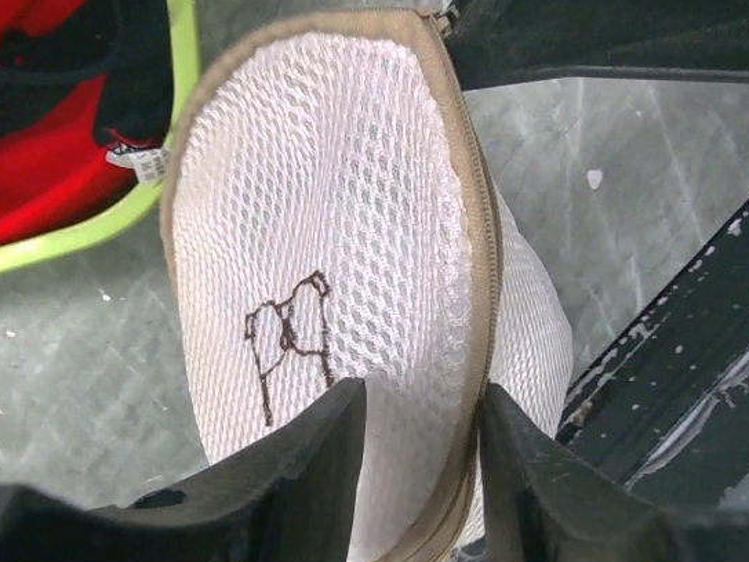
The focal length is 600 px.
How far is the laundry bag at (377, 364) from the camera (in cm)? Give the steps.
Real span ≈ 14.3 cm
Opposite edges: (240, 43), (455, 546)
Apparent span = √((455 − 240)² + (546 − 43)²) = 547 px
Depth = focal length × real span ÷ apparent span = 600 × 14.3 ÷ 547 = 15.7 cm
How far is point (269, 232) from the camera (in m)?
0.165
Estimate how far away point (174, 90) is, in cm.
21.3
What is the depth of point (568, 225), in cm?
32.3
